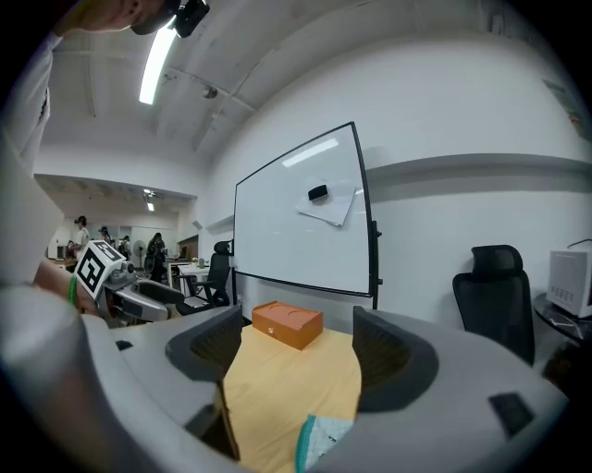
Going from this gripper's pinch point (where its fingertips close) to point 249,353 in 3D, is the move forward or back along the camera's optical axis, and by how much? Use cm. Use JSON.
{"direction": "forward", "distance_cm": 22.8}

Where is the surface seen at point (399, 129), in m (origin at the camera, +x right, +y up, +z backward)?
(0.586, 0.619, -0.551)

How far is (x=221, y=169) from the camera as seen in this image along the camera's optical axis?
2071 mm

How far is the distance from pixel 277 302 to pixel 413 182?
100.3cm

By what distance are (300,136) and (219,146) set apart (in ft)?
7.228

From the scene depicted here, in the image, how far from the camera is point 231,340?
0.224ft

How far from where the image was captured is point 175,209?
13.712 ft

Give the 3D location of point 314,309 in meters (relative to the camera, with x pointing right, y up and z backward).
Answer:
(0.158, -0.550, -1.017)

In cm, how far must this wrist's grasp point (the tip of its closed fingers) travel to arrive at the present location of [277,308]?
50.0

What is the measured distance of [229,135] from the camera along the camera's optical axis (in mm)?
2022

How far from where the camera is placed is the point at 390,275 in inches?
28.01

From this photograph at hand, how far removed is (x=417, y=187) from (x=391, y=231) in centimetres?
31.1

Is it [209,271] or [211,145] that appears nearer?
[209,271]

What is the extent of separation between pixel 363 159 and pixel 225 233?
202.0cm

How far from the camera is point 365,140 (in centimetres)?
67.9

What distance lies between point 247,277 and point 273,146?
1475mm

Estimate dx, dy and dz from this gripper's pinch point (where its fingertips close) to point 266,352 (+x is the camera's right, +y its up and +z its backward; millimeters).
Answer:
(-76, -282, -238)

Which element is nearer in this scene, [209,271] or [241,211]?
[241,211]

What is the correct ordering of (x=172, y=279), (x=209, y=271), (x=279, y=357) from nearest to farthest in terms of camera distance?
(x=279, y=357), (x=209, y=271), (x=172, y=279)

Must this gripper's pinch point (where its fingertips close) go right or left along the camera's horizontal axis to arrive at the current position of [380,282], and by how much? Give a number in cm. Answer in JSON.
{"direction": "right", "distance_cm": 36.6}

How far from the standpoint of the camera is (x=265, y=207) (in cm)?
98.1

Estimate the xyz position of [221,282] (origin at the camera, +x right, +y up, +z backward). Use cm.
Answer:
(-80.6, -46.9, -140.2)

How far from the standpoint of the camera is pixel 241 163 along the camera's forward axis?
63.22 inches

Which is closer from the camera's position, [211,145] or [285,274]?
[285,274]

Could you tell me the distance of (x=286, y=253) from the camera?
844mm

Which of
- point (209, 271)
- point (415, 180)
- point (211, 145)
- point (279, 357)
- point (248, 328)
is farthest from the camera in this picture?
point (211, 145)

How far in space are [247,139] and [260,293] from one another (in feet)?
6.501
